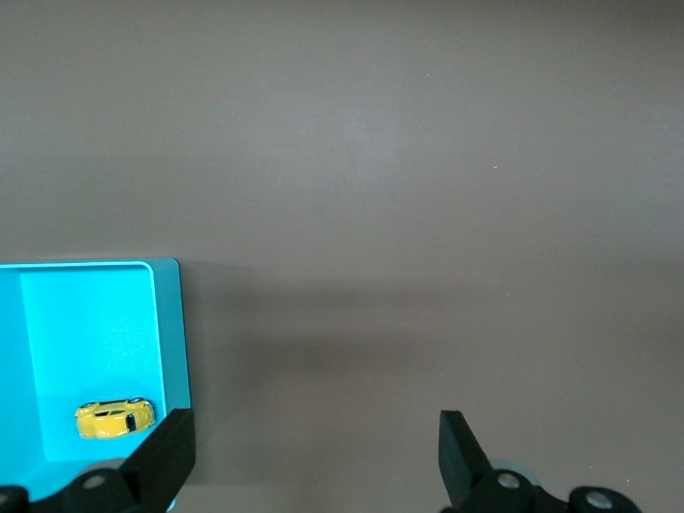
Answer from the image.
At its longest, the yellow beetle car at pixel x=108, y=419 measures roughly 10.2cm.
From the image, the width of the yellow beetle car at pixel x=108, y=419 is estimated at 4.9cm.
